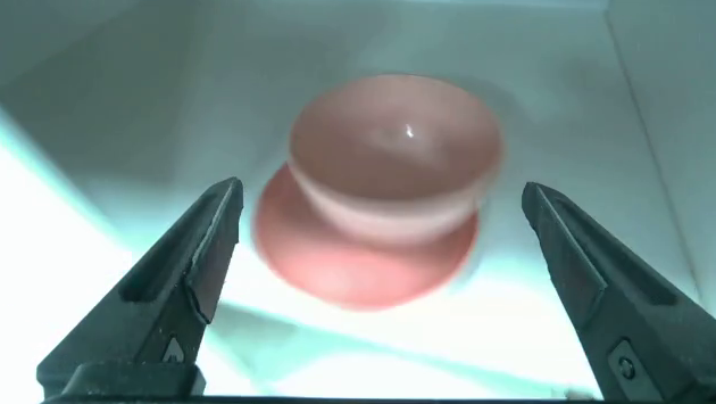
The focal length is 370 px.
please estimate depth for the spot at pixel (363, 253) ~0.290 m
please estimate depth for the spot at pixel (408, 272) ~0.278 m
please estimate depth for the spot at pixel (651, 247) ~0.291 m
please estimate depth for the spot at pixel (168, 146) ~0.379 m
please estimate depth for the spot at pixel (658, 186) ~0.329 m
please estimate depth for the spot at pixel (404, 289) ~0.271 m
